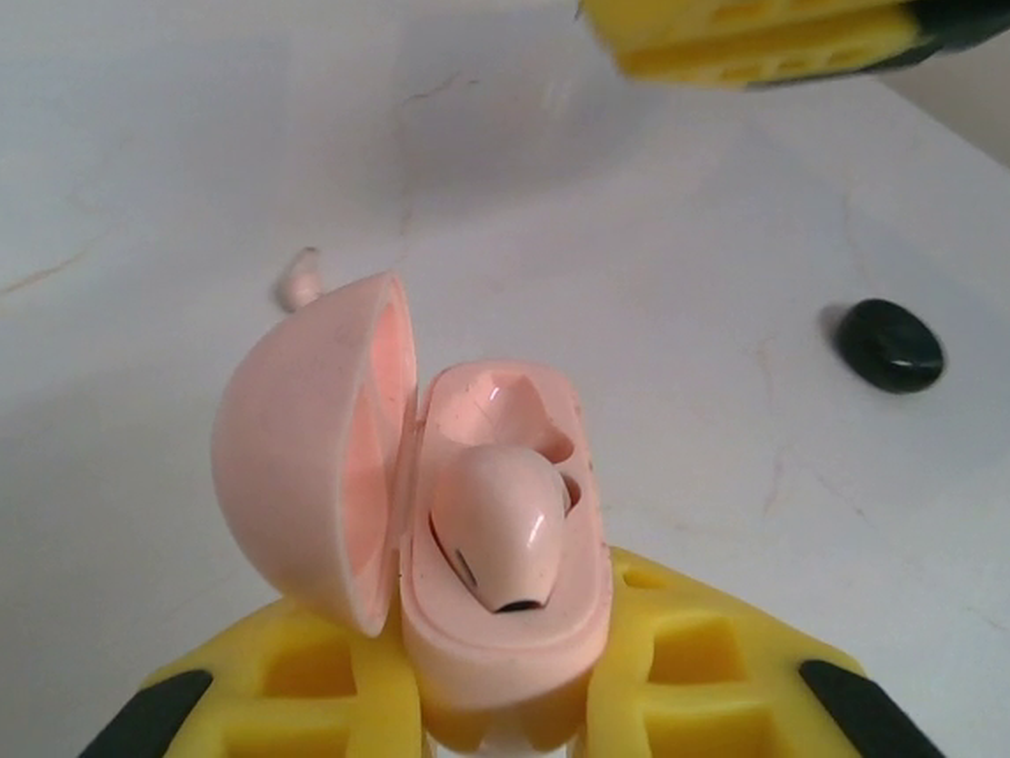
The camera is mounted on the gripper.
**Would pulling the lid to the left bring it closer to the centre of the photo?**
no

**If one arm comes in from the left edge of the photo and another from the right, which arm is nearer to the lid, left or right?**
left

